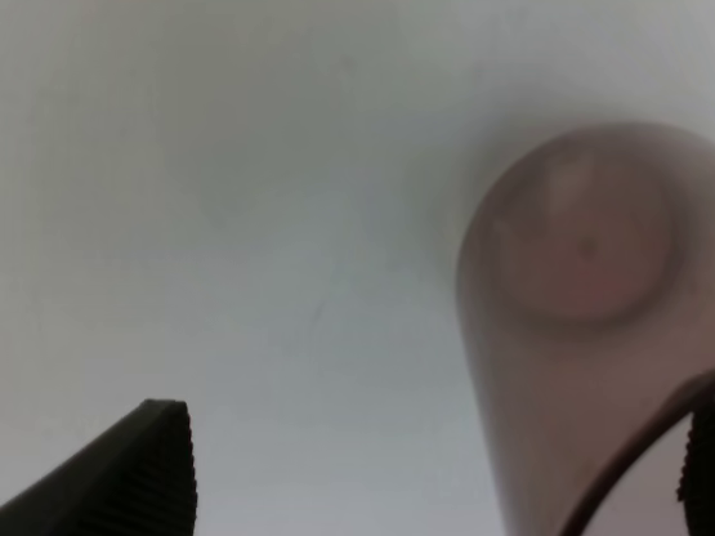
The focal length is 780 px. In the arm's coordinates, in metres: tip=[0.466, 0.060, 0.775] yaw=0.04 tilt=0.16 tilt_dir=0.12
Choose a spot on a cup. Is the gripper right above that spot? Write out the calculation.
Cup: pixel (607, 308)
Where the gripper would land: (399, 289)
Error right in the image ≈ 0.047 m
Error up in the image ≈ -0.007 m
Image right, in the arm's axes = (cos(yaw), sin(yaw)) = (cos(0.04), sin(0.04)) = (0.999, 0.040)
Image up, in the arm's axes = (-sin(yaw), cos(yaw)) = (-0.040, 0.999)
Move = error right · image right + error up · image up = 0.047 · (0.999, 0.040) + (-0.007) · (-0.040, 0.999) = (0.047, -0.005) m
Goal = tip + move = (0.466, 0.060) + (0.047, -0.005) = (0.513, 0.055) m
Distance to move = √(0.047² + (-0.005)²) = 0.047 m
Lined up (within 0.02 m)? 0.047 ≥ 0.02, so no
